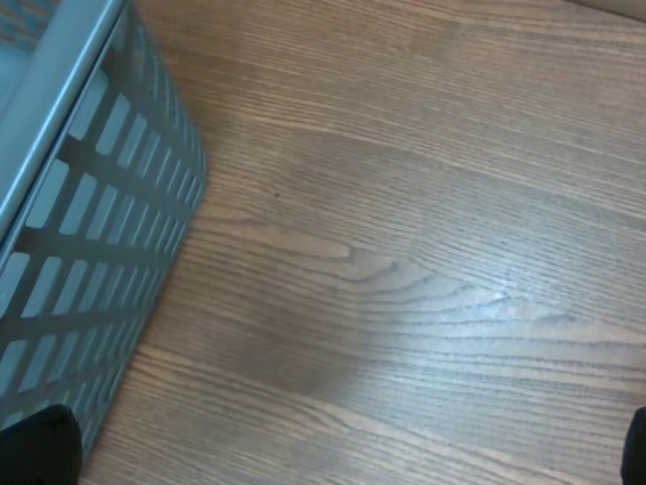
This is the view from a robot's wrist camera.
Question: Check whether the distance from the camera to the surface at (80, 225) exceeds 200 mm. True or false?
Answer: true

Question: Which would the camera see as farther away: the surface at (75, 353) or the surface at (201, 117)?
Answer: surface at (201, 117)

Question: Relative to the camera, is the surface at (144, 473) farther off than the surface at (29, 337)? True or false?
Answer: true

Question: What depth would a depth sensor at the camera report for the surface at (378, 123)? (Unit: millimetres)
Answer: 434

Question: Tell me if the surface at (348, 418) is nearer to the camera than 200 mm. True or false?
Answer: false

